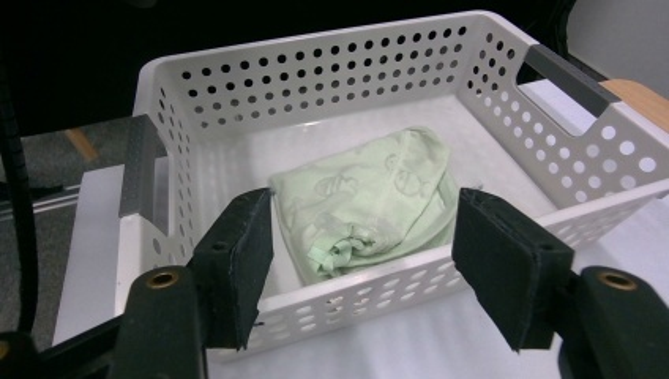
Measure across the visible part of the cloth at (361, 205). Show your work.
True size ~ 13.2 cm
Endpoints: (282, 230), (452, 177)
Apparent size = sqrt((452 - 282)**2 + (230 - 177)**2) = 178 px
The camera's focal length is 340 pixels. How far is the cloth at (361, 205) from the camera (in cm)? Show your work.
Depth = focal length * true size / apparent size = 340 * 13.2 / 178 = 25.2 cm
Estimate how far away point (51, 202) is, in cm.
110.9
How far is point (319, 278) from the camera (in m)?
0.199
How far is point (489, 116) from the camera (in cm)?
31.3
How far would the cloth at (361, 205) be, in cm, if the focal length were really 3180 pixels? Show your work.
Depth = focal length * true size / apparent size = 3180 * 13.2 / 178 = 235.8 cm
